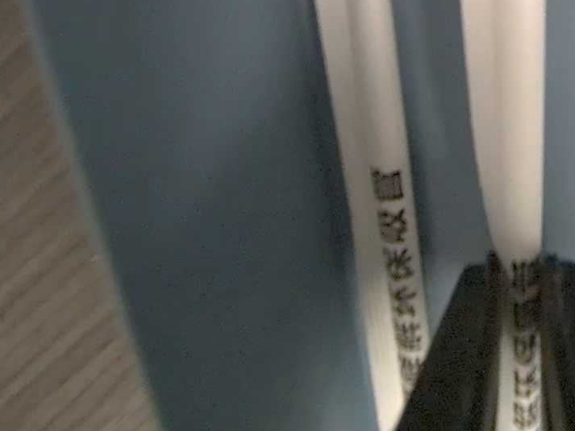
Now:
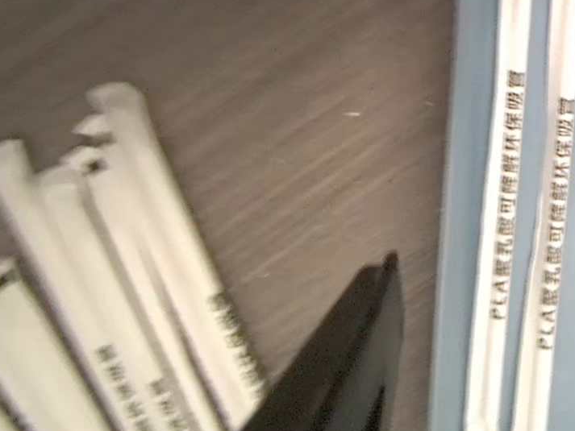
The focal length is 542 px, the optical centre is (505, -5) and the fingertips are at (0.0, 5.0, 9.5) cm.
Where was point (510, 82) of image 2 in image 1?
[378, 193]
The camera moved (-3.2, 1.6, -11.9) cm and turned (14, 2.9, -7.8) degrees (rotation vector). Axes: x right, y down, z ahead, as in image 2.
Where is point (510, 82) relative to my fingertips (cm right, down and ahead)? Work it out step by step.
In image 1: (378, 193)
Lens distortion: small
Corrected for the turn = (378, 193) rotated by (-14, -2.9, 7.8) degrees = (290, 341)
Shift in y = 341 - 82 = 259 px
Pixels from centre = 341 - (-5) = 346 px
Depth = (focal length * move down - pixels from centre * move ahead) / shift = (542 * 1.6 - 346 * (-11.9)) / 259 = (867.2 - (-4117.4)) / 259 = 4984.6 / 259 = 19.2 cm
Right of the camera ~ 0.2 cm
Down from the camera ~ 2.9 cm
From the fingertips = (right, down, depth) - fingertips = (0.2, 2.9, 19.2) - (0.0, 5.0, 9.5) = (0.2, -2.1, 9.7) cm
Between the fingers? no
